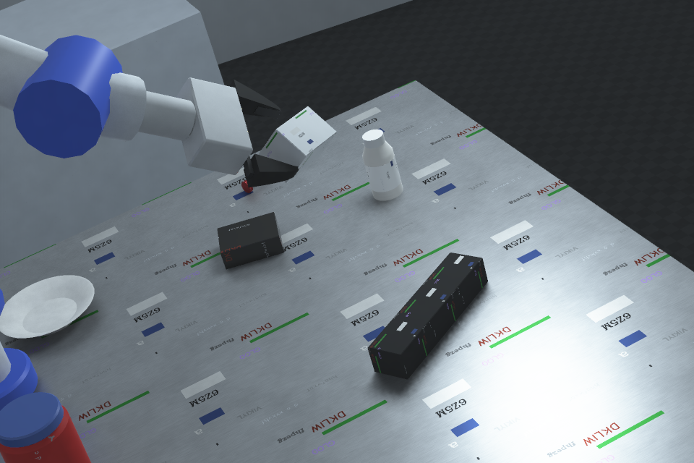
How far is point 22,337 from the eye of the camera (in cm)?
194.2

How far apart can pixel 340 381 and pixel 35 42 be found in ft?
6.431

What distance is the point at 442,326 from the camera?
1747 millimetres

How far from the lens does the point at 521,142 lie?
12.595 ft

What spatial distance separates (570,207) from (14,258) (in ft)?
6.046

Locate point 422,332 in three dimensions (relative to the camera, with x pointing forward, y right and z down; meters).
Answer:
(1.711, 0.090, 0.120)

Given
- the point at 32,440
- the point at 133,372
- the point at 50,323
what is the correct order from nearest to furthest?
the point at 32,440 → the point at 133,372 → the point at 50,323

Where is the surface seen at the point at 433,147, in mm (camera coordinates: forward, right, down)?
(2136, 129, -125)

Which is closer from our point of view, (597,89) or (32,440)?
(32,440)

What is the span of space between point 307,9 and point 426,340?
3110 millimetres

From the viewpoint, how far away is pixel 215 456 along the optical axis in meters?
1.670

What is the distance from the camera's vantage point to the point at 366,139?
2.004 meters

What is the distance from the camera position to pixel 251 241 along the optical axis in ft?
6.517

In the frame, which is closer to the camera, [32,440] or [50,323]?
[32,440]

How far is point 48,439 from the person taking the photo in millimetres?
1587

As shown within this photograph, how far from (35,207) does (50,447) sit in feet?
6.073

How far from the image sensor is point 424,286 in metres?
1.781
